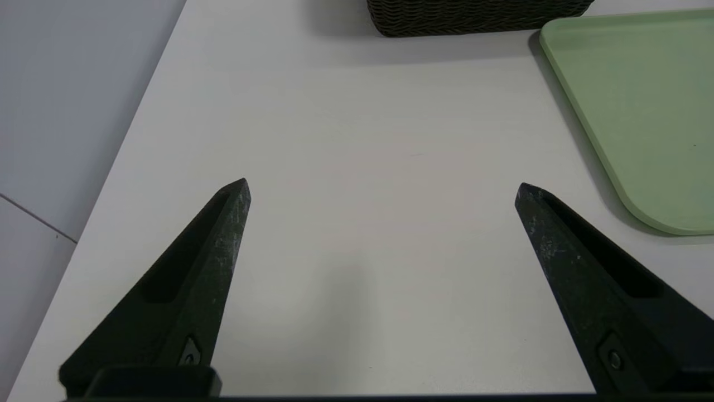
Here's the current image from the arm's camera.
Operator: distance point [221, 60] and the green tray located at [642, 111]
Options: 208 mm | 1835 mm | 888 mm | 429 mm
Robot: 429 mm
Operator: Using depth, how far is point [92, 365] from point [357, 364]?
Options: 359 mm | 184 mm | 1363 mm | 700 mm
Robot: 184 mm
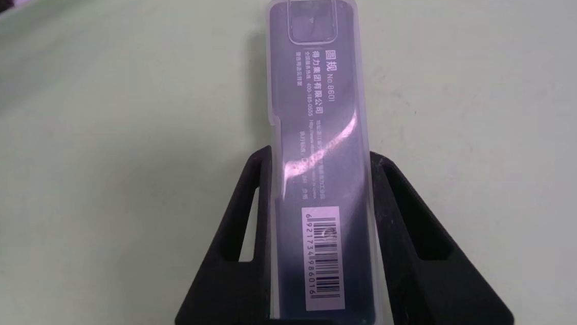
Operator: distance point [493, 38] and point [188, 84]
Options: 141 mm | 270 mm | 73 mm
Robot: 141 mm
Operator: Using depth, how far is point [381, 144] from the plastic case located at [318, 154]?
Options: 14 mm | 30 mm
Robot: 30 mm
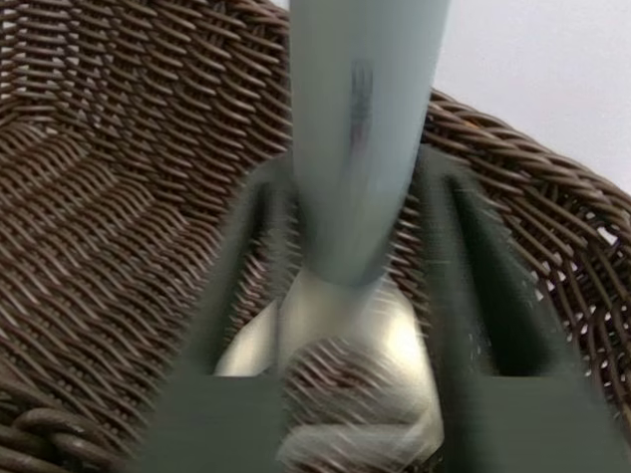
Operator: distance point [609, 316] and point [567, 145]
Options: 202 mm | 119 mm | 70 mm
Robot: 70 mm
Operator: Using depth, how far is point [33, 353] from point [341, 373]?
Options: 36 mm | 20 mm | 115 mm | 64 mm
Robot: 115 mm
